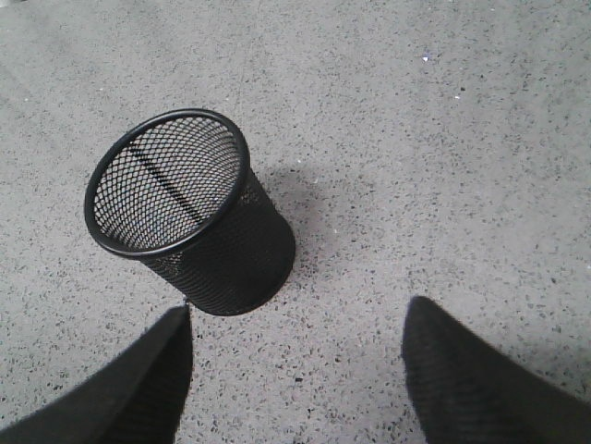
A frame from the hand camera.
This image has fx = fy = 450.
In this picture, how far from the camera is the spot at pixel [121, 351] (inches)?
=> 11.5
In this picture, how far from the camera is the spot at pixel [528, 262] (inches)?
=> 9.9
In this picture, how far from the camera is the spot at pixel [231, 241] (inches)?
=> 8.8
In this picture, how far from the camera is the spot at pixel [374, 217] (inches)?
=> 11.5
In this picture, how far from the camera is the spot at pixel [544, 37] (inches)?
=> 13.0
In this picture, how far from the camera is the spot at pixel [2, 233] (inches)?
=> 15.0
